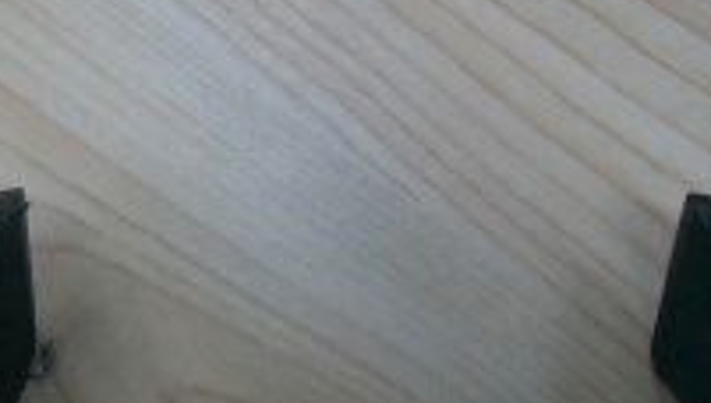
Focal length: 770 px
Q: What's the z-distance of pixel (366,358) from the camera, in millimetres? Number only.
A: 102
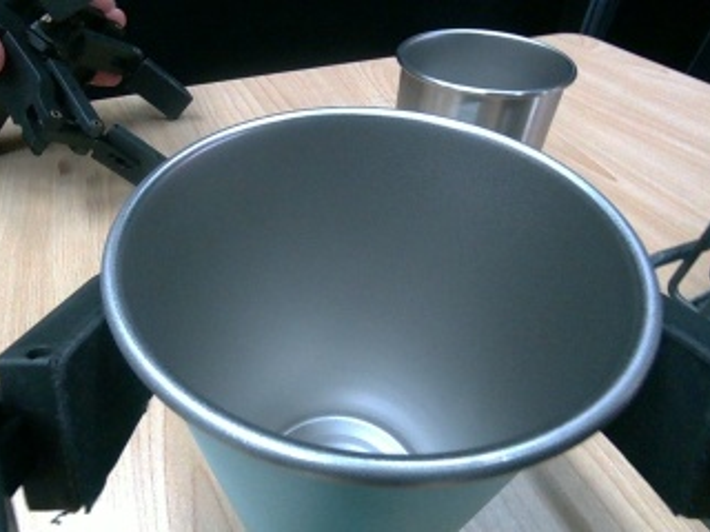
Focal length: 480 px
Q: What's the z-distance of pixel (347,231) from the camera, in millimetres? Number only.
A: 115
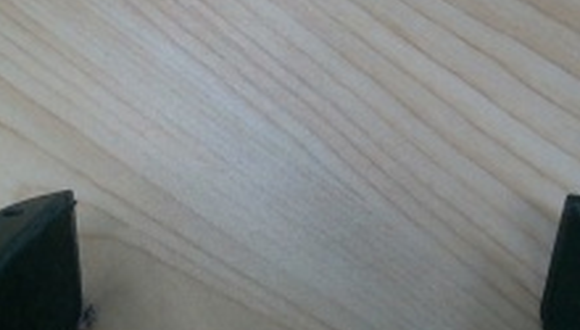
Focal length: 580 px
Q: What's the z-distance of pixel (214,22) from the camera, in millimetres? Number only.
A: 135
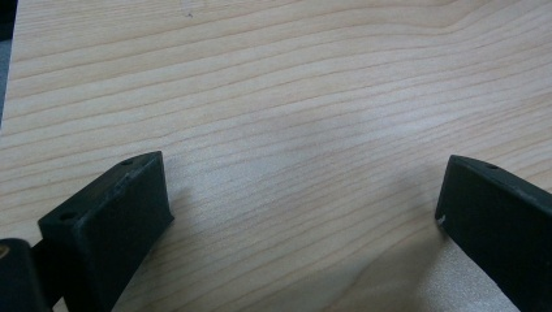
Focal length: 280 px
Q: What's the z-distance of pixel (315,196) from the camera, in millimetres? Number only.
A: 102
